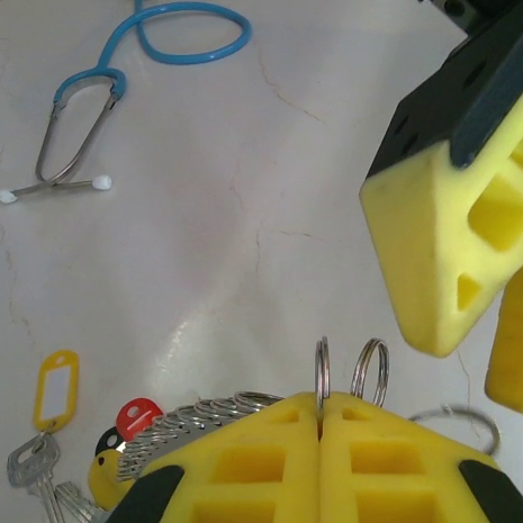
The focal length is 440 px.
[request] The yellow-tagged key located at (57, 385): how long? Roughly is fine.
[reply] 2 inches
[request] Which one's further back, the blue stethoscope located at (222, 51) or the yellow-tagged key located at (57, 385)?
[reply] the blue stethoscope
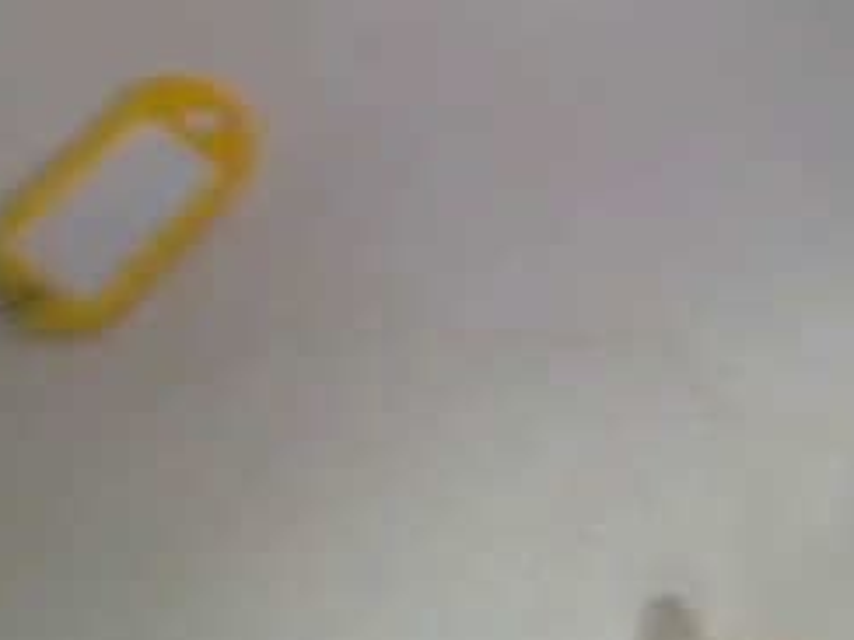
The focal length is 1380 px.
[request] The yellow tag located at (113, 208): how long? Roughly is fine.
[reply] 2 inches
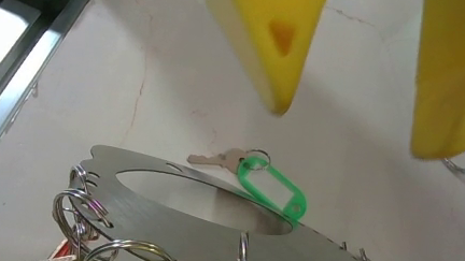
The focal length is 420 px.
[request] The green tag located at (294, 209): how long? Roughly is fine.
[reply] 2 inches
